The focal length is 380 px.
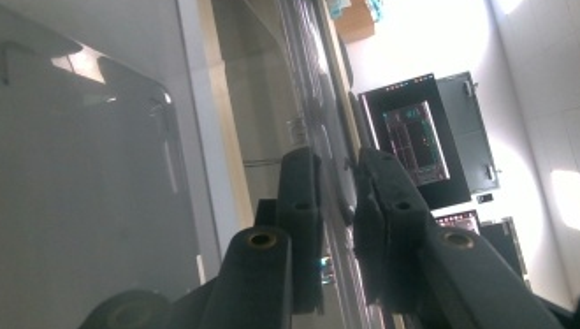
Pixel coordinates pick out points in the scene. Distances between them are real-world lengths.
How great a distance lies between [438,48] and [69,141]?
4267mm

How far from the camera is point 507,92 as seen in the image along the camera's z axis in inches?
148.69

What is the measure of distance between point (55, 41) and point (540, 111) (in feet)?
13.48

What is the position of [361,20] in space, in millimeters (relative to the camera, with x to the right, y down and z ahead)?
(753, -1520, 3959)

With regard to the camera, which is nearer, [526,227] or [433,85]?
[433,85]

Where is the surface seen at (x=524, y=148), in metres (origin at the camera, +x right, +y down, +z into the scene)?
(2.364, -0.159, 3.738)

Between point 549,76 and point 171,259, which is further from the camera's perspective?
point 549,76

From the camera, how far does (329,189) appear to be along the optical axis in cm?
10.2

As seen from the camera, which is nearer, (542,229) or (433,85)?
(433,85)

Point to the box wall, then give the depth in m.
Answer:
(81, 164), 0.204 m

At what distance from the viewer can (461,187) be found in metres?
1.64

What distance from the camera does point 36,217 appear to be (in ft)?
0.56

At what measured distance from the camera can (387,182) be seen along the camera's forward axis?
0.09 meters

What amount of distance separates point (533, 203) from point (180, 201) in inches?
167.95

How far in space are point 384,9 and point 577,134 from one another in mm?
2217

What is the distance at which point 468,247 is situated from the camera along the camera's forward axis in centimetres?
6.8

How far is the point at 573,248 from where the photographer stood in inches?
134.92

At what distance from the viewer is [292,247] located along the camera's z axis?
0.253 feet
